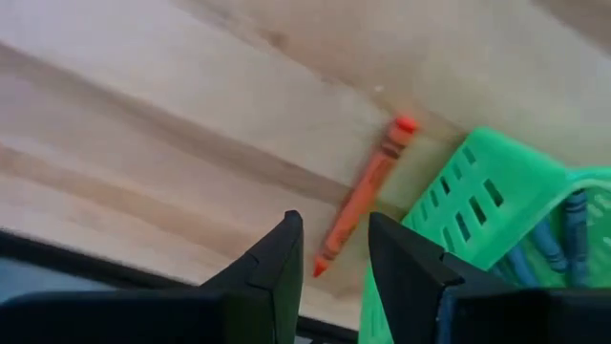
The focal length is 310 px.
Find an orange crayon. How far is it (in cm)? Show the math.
Location: (365, 194)
Endpoints: (352, 191), (373, 203)
Size in pixels = √((373 - 352)² + (203 - 191)²) = 24 px
Real size ≈ 1.1 cm
Depth = focal length · real size / size in pixels = 310 · 1.1 / 24 = 14.2 cm
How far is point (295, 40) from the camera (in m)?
0.103
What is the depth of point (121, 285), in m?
0.168
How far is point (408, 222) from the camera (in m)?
0.140
